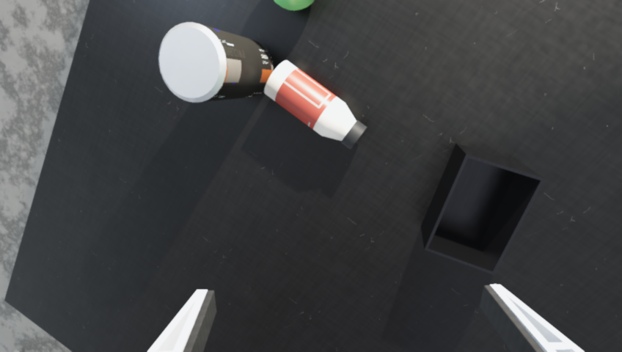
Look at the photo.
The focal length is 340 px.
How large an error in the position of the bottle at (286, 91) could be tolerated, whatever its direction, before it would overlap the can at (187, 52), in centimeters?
0.8 centimeters.

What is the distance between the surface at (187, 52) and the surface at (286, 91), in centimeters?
10.5 centimeters.

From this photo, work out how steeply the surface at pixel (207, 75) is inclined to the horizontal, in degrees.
0°.

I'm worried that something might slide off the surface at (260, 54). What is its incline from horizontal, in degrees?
90°.

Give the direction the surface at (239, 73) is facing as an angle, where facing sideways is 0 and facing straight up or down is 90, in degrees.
0°.

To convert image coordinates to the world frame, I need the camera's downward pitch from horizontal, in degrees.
69°.

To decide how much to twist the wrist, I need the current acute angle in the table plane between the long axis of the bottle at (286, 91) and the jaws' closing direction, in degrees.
35°.

